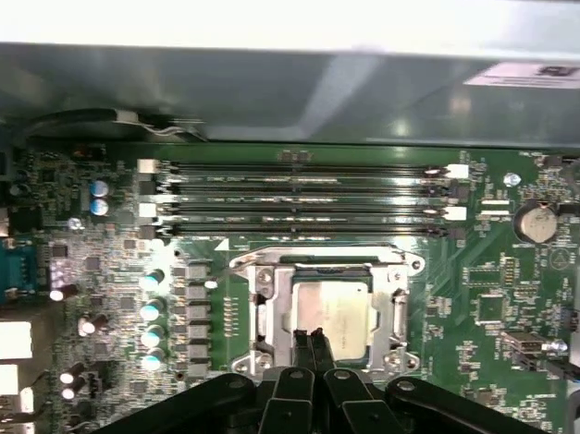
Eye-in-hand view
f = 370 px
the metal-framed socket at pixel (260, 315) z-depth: 19.3 centimeters
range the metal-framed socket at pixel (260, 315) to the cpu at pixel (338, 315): 4.1 centimeters
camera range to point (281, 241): 19.4 centimeters
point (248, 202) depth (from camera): 19.1 centimeters
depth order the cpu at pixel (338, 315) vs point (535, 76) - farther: The cpu at pixel (338, 315)
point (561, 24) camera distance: 7.3 centimeters
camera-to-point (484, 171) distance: 20.1 centimeters
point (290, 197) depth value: 19.2 centimeters
